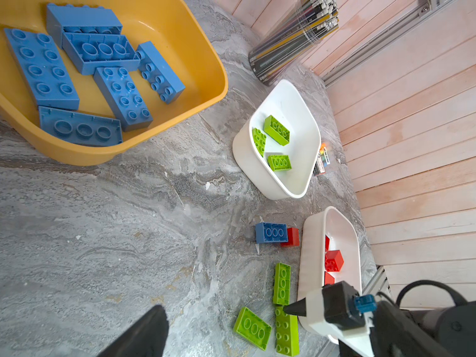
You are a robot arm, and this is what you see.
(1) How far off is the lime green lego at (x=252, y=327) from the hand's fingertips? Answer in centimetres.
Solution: Roughly 25.2 centimetres.
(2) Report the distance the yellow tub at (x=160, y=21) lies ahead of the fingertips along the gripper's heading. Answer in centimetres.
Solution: Roughly 32.0 centimetres.
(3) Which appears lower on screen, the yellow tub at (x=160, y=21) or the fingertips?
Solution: The fingertips.
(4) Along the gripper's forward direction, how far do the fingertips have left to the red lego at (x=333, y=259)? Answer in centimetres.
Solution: Roughly 30.9 centimetres.
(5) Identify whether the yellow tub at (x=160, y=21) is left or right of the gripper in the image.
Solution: Left.
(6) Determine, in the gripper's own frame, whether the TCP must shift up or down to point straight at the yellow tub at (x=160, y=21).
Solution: Up.
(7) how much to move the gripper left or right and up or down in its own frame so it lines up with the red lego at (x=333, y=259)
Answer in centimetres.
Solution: Right 15.3 centimetres, then down 25.7 centimetres.
